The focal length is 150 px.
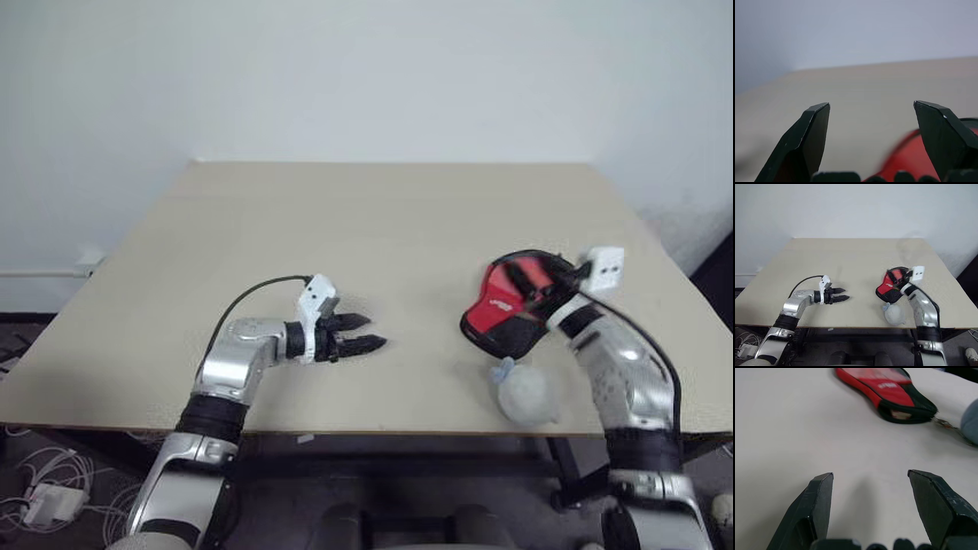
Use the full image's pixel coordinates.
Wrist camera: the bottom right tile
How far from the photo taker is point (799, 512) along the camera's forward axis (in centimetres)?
6.2

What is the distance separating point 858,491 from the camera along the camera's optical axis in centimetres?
13.5

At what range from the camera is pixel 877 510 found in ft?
0.416

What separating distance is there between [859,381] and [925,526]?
240 millimetres

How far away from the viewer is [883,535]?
0.374ft

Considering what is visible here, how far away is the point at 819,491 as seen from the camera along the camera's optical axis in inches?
2.84

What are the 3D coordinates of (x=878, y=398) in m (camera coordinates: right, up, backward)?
(0.033, 0.091, -0.221)

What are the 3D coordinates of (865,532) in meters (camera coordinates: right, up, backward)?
(0.007, -0.055, -0.113)

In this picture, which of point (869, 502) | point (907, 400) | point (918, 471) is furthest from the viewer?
point (907, 400)

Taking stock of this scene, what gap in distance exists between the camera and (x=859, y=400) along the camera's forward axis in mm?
249

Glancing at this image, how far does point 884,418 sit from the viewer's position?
227 millimetres

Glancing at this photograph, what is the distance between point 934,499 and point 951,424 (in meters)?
0.224

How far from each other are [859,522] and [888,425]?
5.96 inches

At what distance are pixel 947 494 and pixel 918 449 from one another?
135mm

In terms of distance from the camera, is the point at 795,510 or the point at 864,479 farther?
the point at 864,479

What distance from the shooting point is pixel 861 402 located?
246 millimetres
